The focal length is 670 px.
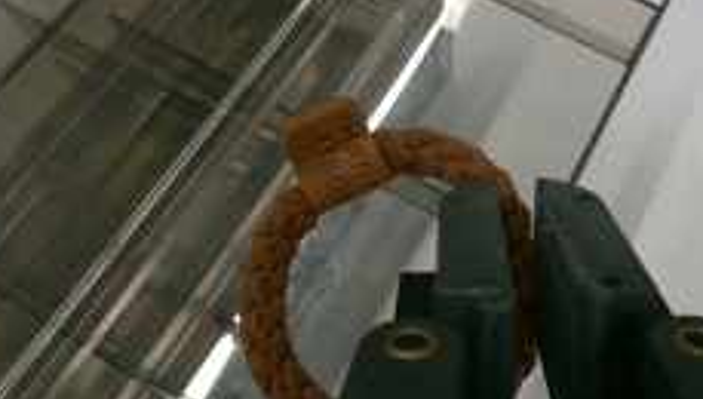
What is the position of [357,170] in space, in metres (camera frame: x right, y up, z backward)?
(0.001, 0.004, -0.095)

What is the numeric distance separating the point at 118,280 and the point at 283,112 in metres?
0.054

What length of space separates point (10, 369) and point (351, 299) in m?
0.120

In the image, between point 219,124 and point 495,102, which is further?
point 495,102

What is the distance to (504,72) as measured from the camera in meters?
0.273

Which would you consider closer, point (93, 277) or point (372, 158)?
point (372, 158)

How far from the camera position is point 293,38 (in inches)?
6.56

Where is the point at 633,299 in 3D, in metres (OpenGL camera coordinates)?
(0.032, -0.011, -0.071)

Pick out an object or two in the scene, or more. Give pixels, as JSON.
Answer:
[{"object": "brown braided band", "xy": [271, 268]}, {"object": "smoked clear drawer box", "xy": [115, 99]}]

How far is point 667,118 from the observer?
0.256 metres

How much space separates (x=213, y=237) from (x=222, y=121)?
30mm

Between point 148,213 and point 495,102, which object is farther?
point 495,102

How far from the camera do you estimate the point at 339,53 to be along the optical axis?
0.182m

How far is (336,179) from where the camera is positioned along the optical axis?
0.096 meters

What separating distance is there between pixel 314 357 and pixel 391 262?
0.141ft

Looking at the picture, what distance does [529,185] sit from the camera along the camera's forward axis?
252 mm

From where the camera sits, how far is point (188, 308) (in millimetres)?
176

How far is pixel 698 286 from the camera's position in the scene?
8.96 inches
